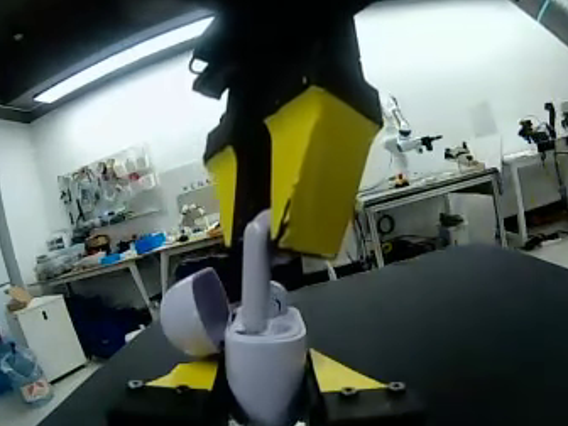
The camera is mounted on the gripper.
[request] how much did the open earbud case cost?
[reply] can't tell from the photo
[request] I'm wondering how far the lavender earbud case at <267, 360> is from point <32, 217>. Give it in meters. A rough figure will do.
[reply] Approximately 4.0 m.
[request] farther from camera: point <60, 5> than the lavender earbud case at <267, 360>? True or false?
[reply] True.
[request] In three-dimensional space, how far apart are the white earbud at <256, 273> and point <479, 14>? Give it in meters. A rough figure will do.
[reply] Approximately 3.9 m.
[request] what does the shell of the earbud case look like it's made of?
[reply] smooth plastic
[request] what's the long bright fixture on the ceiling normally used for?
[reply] lighting the room
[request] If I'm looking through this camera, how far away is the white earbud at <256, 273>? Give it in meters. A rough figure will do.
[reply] Approximately 0.1 m.
